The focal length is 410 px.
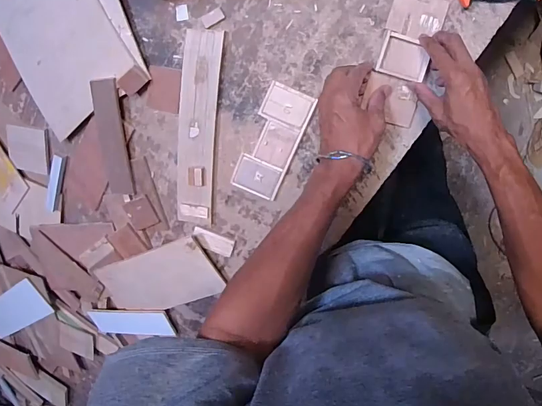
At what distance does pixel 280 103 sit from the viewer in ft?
1.707

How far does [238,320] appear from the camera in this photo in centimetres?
36.6

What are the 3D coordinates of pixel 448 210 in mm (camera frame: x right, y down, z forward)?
(330, 18, 715)

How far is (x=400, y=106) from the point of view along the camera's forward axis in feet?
1.654

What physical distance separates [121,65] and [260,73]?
19.6 cm

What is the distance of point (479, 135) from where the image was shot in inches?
15.84

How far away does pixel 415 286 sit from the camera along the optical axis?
0.481 meters

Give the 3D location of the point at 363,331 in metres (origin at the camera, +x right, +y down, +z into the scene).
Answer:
(0.075, 0.112, 0.337)

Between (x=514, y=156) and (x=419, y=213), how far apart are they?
0.334 metres

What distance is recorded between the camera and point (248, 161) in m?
0.558

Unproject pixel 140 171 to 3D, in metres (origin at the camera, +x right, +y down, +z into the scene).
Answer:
(-0.198, -0.042, 0.593)

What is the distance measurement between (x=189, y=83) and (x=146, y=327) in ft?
1.419

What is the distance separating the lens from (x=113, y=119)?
1.802 ft

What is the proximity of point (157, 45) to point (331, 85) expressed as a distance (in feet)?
0.824

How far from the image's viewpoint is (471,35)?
457mm

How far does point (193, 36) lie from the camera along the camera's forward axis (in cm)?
50.2
